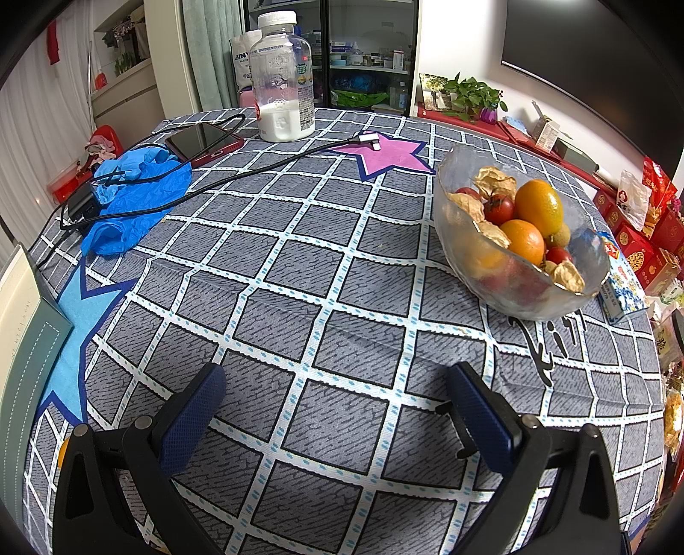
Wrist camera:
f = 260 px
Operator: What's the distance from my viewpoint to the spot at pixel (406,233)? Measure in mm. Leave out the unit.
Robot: 169
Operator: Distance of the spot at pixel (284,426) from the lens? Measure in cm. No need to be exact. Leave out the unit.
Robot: 10
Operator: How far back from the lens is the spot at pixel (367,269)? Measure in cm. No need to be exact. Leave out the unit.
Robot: 15
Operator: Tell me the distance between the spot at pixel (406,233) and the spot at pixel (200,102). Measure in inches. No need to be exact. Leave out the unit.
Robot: 76
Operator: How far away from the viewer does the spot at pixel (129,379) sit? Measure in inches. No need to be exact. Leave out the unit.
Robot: 4
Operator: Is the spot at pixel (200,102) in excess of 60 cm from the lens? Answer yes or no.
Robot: yes
